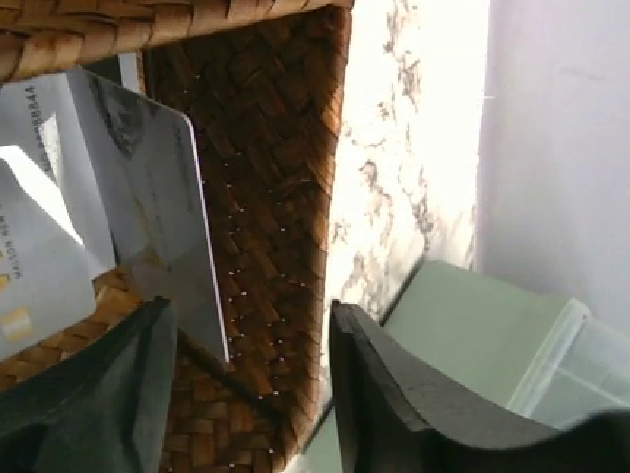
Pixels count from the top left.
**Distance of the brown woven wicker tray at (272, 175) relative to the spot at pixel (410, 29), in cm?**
17.9

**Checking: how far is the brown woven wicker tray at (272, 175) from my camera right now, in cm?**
15.6

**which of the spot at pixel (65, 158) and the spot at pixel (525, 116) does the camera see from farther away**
spot at pixel (525, 116)

